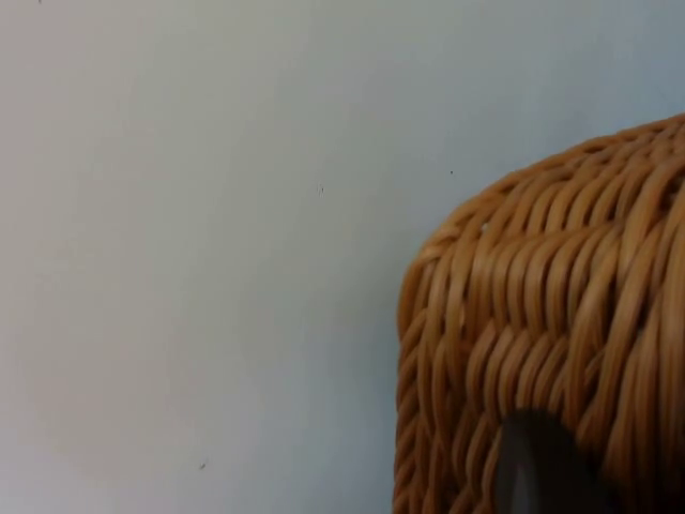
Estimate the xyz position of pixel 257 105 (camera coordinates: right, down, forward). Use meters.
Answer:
(-0.036, -0.066, 0.264)

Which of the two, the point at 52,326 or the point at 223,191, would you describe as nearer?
the point at 52,326

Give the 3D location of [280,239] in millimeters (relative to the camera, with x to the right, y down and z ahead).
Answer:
(-28, -13, 283)

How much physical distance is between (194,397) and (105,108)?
114 mm

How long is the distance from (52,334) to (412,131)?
19.9 cm

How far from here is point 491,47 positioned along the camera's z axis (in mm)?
379

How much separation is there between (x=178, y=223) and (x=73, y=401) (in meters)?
0.07

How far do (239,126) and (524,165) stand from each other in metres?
0.23

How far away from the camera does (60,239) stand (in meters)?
0.21

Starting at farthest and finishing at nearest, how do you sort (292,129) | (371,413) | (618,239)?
1. (371,413)
2. (292,129)
3. (618,239)

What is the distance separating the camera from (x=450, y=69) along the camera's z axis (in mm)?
353

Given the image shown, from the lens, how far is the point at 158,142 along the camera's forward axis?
9.27 inches

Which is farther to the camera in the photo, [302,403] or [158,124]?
[302,403]

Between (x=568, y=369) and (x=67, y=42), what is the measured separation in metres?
0.18

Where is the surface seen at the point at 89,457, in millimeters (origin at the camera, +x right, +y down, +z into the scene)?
(-91, 67, 233)

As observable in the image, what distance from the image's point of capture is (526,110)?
0.42 m

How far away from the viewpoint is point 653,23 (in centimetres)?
54.8

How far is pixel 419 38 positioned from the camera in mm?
330

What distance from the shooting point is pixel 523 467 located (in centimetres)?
9.7

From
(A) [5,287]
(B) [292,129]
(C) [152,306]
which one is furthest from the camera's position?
(B) [292,129]

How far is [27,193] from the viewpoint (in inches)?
8.09

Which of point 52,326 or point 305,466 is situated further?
point 305,466

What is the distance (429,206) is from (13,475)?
0.23 metres
